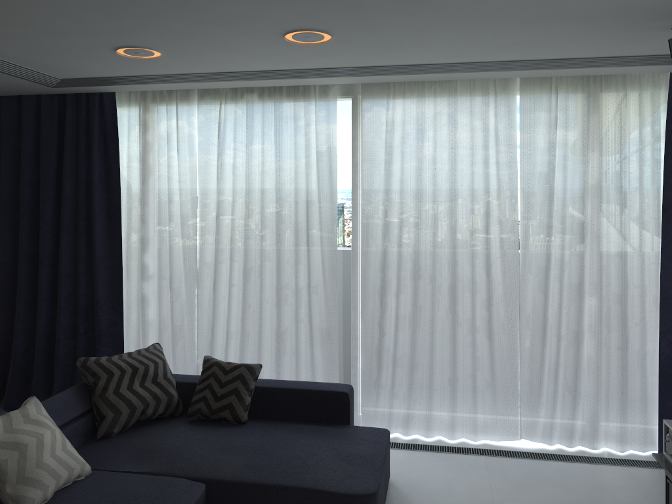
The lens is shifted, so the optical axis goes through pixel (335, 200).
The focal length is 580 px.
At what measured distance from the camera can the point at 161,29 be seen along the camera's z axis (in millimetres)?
2900

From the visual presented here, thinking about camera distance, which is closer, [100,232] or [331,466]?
[331,466]

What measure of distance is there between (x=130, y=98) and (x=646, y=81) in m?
3.80

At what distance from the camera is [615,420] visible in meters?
3.93

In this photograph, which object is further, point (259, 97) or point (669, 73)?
point (259, 97)

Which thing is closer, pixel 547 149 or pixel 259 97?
pixel 547 149

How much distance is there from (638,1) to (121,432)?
3.54 m

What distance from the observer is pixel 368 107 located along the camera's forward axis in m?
4.23

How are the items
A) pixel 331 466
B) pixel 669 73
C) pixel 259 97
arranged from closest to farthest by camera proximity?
pixel 331 466
pixel 669 73
pixel 259 97

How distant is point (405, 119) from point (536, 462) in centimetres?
246

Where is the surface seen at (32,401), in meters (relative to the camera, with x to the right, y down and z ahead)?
(-1.52, 1.01, 2.90)

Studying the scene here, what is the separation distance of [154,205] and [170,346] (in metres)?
1.13

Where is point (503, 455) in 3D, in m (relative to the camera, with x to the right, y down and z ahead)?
(1.14, 1.74, 3.95)

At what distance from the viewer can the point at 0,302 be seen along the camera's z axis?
4.70m

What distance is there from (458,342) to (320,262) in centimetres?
115

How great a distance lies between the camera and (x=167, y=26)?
285cm

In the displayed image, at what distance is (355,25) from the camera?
9.29 ft

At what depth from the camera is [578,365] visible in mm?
3942

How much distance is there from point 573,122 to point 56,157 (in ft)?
12.9

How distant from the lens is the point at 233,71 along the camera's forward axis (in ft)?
12.7

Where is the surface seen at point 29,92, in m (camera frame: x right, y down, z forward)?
(-2.42, -0.85, 4.57)

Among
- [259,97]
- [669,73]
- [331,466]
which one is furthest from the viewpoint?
[259,97]

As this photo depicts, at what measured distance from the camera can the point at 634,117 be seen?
395 cm
